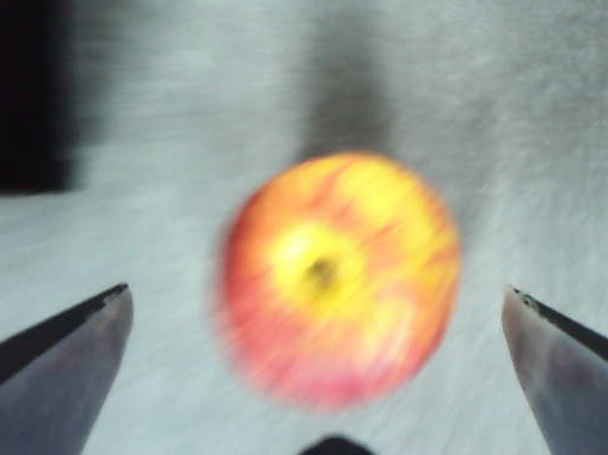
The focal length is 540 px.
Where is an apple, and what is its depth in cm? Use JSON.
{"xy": [342, 263], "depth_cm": 14.4}
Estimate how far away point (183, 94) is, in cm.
21.7
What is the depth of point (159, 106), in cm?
21.8
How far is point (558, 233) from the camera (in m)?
0.194
